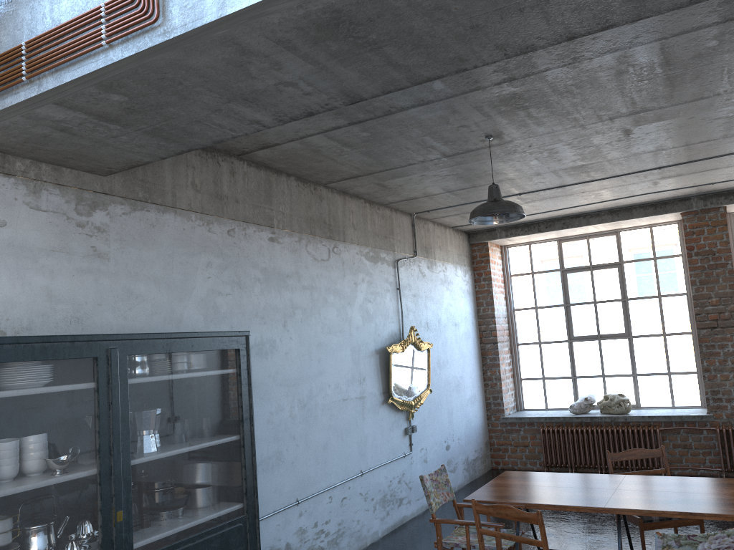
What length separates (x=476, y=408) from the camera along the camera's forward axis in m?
10.0

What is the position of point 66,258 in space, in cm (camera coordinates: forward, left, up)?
(409, 193, 11)

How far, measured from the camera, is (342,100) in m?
3.38

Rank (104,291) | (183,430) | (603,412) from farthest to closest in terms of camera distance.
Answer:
(603,412) > (104,291) > (183,430)

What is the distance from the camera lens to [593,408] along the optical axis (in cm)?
993

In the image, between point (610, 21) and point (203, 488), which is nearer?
point (610, 21)

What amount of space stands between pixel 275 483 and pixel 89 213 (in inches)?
111

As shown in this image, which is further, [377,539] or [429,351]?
[429,351]

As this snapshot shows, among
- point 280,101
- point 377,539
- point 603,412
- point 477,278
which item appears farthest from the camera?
point 477,278

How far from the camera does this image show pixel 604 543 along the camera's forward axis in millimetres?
6309

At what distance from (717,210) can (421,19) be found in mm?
7915

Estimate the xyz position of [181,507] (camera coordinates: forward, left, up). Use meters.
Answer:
(3.94, 1.15, -1.44)

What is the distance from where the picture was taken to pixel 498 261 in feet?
36.0

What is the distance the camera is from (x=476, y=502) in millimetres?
4472

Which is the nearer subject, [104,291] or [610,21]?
[610,21]

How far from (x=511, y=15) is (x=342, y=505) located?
5.23 metres

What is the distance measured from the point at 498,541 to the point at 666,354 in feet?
20.1

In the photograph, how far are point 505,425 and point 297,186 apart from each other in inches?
230

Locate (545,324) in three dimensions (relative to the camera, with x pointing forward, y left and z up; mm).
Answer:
(10818, -3031, -836)

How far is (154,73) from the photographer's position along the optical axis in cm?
290

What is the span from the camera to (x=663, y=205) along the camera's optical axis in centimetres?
922

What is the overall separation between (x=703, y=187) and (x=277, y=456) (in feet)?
21.8

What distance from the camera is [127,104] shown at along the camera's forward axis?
3226 mm
